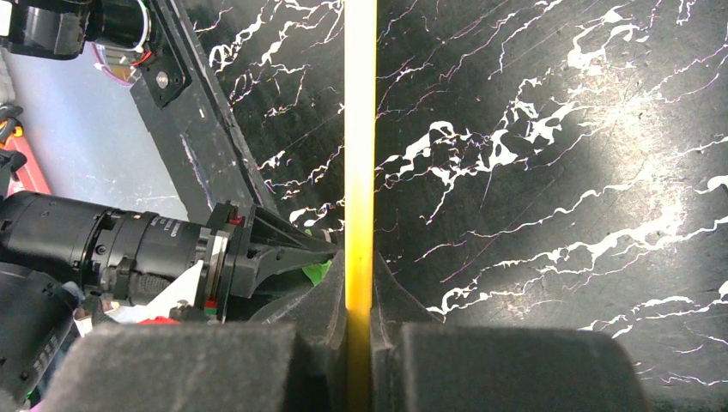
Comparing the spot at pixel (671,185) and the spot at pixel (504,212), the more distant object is the spot at pixel (504,212).
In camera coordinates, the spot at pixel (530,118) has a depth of 28 centimeters.
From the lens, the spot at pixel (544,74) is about 27 centimeters away.
